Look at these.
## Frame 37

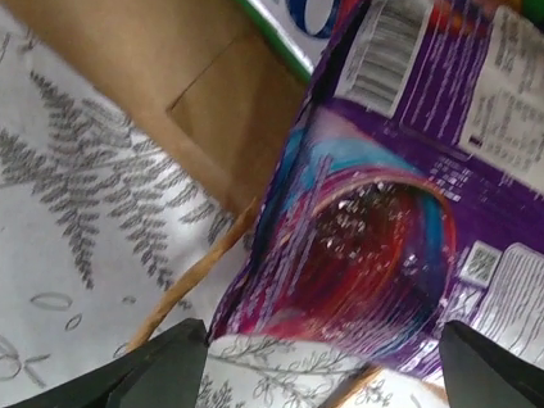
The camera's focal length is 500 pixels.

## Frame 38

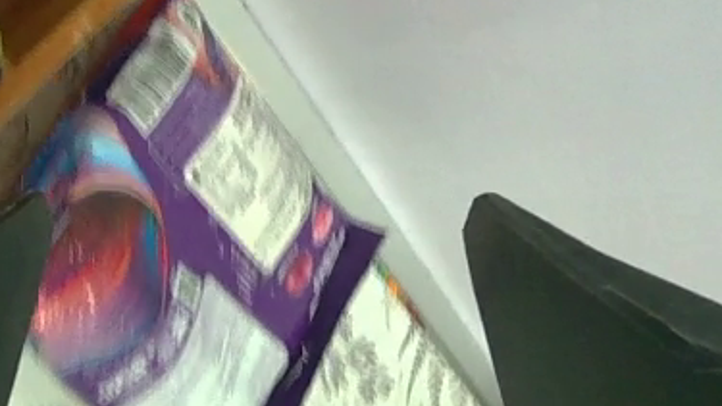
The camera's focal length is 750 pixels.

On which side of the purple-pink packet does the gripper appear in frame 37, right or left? left
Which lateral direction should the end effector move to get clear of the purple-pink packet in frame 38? right
